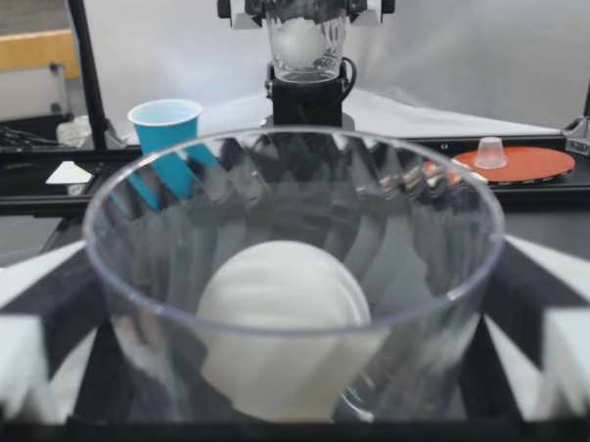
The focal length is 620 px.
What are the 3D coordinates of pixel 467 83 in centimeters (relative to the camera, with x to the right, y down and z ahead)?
(28.8, -23.0, 104.9)

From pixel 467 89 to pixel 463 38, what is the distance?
0.287 feet

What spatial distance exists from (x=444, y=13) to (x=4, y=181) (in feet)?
2.355

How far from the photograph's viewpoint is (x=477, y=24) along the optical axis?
0.988 meters

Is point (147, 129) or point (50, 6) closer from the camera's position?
point (147, 129)

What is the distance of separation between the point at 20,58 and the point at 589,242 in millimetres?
3729

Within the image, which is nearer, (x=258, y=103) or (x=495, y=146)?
(x=495, y=146)

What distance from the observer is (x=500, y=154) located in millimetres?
849

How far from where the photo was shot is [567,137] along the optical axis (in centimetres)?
91.1

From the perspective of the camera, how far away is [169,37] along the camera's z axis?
1.008 m

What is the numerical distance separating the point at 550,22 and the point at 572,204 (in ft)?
1.057

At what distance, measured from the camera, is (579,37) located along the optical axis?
94.1 centimetres

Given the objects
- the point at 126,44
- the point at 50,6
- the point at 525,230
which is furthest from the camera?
the point at 50,6

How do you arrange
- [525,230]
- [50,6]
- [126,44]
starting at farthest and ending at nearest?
[50,6]
[126,44]
[525,230]

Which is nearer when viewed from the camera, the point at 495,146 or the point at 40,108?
the point at 495,146

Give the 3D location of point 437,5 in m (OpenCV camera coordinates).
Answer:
(0.225, -0.341, 0.988)

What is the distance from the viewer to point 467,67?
3.394ft

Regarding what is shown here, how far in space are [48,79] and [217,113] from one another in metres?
2.054

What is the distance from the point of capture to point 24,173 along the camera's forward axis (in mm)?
918

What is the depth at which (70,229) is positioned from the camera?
775mm

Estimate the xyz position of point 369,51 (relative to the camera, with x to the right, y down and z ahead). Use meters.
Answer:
(0.127, -0.290, 1.066)

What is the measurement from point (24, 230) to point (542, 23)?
31.35 inches

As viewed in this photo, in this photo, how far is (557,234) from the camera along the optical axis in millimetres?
722
